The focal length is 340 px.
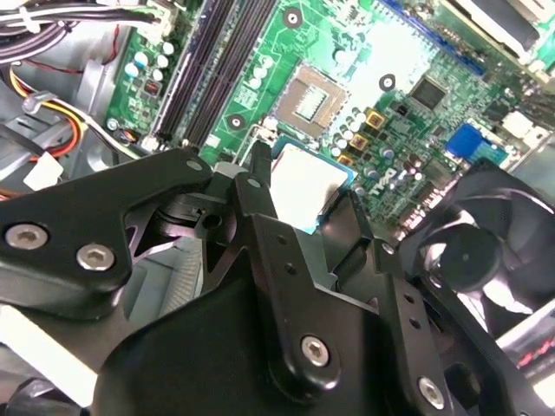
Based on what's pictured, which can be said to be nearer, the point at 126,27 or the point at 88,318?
the point at 88,318

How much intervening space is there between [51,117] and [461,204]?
269 mm

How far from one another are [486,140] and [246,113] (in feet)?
0.535

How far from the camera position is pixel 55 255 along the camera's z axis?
0.201 feet

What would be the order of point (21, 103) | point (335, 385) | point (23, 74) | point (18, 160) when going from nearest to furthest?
1. point (335, 385)
2. point (18, 160)
3. point (21, 103)
4. point (23, 74)

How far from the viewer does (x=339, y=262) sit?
13.2 cm

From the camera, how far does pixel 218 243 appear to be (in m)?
0.113

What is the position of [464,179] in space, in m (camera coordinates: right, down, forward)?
(0.115, -0.016, 0.208)

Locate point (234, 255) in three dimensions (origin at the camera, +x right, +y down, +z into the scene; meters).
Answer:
(-0.011, 0.013, 0.093)

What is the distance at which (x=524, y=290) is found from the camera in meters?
0.157

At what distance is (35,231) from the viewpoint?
0.063 meters

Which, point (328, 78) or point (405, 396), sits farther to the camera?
point (328, 78)

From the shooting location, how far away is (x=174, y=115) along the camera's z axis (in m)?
0.228

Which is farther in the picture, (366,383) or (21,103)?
(21,103)

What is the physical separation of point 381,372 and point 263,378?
0.095ft

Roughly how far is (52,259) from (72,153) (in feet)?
0.743

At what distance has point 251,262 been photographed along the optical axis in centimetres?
8.2

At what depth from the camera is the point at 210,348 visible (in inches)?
2.41

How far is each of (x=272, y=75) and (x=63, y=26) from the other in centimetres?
11.7

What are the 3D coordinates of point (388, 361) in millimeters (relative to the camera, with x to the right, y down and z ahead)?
(24, 34, 74)

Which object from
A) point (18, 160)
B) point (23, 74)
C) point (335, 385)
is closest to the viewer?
point (335, 385)

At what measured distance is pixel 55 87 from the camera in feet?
0.772

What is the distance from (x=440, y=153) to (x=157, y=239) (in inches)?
8.99
